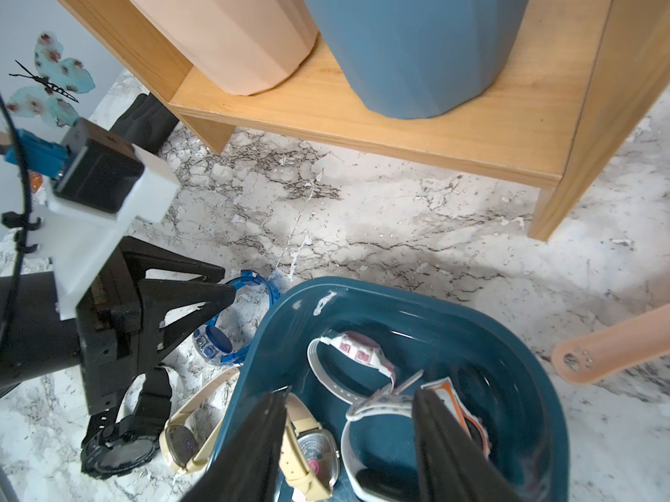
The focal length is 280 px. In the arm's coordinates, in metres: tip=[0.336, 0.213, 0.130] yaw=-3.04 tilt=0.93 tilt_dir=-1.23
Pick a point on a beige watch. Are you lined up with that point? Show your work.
Beige watch: pixel (308, 461)
Going straight down, the gripper lands at: (383, 400)
Gap right in the image ~ -0.055 m
Gap up in the image ~ -0.036 m
Image right, in the arm's axes = (cos(yaw), sin(yaw)) = (cos(-3.04), sin(-3.04)) = (-0.995, -0.101)
Image up, in the arm's axes = (-sin(yaw), cos(yaw)) = (0.101, -0.995)
Move = gap right * image right + gap up * image up = -0.055 * (-0.995, -0.101) + (-0.036) * (0.101, -0.995) = (0.051, 0.041) m
Target = tip + move = (0.336, 0.213) + (0.051, 0.041) = (0.387, 0.254) m
Length of the move = sqrt(0.051**2 + 0.041**2) = 0.065 m
Lined up (within 0.02 m)? 0.065 >= 0.02, so no
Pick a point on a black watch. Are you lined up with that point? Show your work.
Black watch: pixel (118, 446)
Going straight down, the gripper lands at: (383, 400)
Gap right in the image ~ -0.200 m
Gap up in the image ~ -0.033 m
Image right, in the arm's axes = (cos(yaw), sin(yaw)) = (cos(-3.04), sin(-3.04)) = (-0.995, -0.101)
Image up, in the arm's axes = (-sin(yaw), cos(yaw)) = (0.101, -0.995)
Move = gap right * image right + gap up * image up = -0.200 * (-0.995, -0.101) + (-0.033) * (0.101, -0.995) = (0.196, 0.053) m
Target = tip + move = (0.336, 0.213) + (0.196, 0.053) = (0.532, 0.266) m
Length of the move = sqrt(0.196**2 + 0.053**2) = 0.203 m
Lined up (within 0.02 m)? 0.203 >= 0.02, so no
